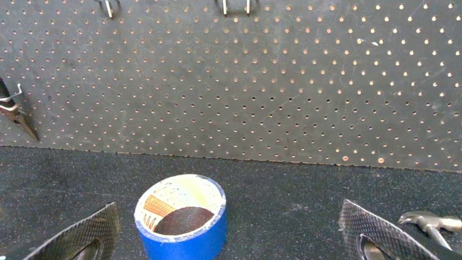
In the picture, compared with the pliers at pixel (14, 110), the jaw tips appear lower.
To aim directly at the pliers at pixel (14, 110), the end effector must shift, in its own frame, down.
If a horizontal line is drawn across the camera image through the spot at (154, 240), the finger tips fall above it.
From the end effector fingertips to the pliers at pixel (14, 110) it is 17.4 in.
